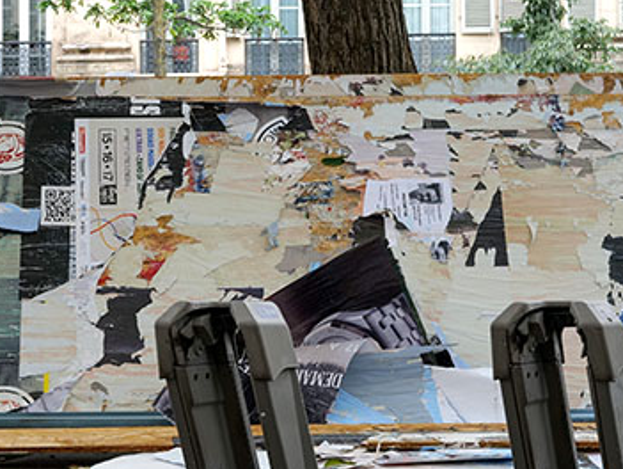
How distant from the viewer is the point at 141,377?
7296mm

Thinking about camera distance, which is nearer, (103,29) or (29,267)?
(29,267)

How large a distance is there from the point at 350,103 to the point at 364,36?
3.86 feet

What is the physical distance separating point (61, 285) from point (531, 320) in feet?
10.7

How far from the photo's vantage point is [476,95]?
7554mm

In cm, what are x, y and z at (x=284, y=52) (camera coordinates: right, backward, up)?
(-45, -2932, 307)

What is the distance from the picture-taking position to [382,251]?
24.2ft

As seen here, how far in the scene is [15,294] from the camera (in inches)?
289

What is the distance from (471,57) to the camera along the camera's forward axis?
29.0 meters

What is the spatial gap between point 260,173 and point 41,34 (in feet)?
74.1

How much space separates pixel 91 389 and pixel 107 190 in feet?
2.82

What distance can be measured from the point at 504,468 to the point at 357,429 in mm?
739

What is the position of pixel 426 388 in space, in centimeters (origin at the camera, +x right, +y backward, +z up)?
(48, -724, -64)

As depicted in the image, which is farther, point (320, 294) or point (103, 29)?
point (103, 29)

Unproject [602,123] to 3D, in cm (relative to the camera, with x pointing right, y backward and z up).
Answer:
(126, -755, 48)

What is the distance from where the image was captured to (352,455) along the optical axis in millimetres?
6561

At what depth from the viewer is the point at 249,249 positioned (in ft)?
24.2

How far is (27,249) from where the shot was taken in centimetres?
738

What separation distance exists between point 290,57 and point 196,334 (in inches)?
985

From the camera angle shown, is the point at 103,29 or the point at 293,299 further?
the point at 103,29

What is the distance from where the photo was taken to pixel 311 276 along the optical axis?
7.31 metres
